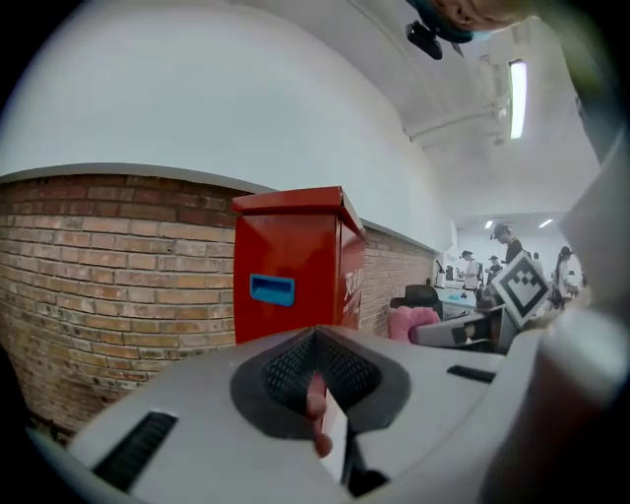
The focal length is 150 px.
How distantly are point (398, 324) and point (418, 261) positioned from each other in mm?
2179

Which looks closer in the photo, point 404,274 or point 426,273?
point 404,274

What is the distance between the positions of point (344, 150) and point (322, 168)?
232mm

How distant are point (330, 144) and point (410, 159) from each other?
4.472 ft

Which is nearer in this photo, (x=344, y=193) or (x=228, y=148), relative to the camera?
(x=344, y=193)

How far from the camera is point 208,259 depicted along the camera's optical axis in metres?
0.480

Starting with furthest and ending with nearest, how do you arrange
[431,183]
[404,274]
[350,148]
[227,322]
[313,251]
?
[431,183]
[404,274]
[350,148]
[227,322]
[313,251]

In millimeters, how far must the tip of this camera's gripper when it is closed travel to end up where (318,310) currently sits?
64

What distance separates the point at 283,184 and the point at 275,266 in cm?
41.2

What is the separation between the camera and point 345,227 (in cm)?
20.1

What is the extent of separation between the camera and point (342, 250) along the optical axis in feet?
0.619

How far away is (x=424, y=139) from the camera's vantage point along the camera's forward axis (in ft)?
5.053

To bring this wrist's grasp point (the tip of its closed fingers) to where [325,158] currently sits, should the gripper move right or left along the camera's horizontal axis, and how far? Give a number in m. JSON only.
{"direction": "right", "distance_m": 0.046}

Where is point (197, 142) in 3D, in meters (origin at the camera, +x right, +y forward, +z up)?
(-0.358, 0.323, 0.342)

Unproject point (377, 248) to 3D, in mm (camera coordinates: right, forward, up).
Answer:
(506, 1125, 36)

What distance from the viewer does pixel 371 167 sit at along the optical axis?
851mm

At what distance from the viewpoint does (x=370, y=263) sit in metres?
1.071

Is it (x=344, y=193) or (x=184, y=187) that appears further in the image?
(x=184, y=187)

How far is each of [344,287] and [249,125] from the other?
61.3cm

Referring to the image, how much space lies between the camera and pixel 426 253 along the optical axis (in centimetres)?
214.1

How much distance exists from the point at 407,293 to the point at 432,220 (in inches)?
57.17

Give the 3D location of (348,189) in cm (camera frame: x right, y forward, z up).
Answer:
(18.0, 71.6, 32.7)

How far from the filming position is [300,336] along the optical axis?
0.308 ft

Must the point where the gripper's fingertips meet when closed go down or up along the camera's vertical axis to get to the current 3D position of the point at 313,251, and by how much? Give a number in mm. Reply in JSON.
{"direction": "up", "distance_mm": 55}

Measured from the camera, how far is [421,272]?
6.513 feet

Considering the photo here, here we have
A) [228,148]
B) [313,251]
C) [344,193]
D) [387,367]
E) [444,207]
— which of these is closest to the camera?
[387,367]

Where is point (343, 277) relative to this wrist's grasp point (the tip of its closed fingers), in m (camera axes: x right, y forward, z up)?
(0.032, 0.088, 0.021)
